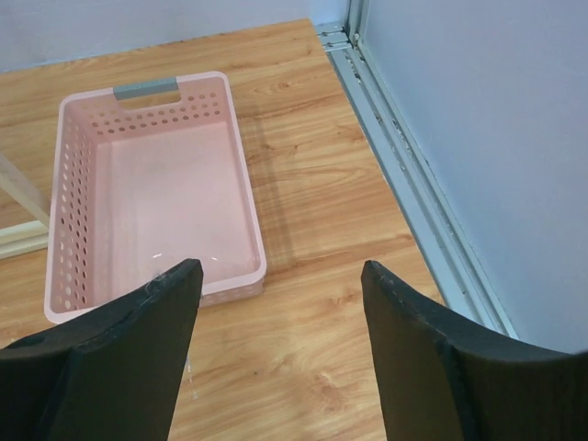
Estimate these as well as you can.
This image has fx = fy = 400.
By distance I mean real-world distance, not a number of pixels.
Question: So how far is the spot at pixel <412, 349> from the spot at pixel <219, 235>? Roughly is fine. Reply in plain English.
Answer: approx 0.42 m

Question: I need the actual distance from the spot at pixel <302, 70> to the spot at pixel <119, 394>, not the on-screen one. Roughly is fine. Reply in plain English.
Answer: Around 0.62 m, point to point.

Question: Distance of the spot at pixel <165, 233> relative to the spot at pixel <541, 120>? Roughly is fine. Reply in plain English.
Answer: roughly 0.43 m

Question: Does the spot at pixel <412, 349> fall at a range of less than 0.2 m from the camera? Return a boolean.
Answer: true

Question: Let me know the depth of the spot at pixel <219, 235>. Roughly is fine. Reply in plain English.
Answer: It's 0.49 m away.

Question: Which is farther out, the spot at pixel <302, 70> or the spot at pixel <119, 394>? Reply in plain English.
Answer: I'd go with the spot at pixel <302, 70>.

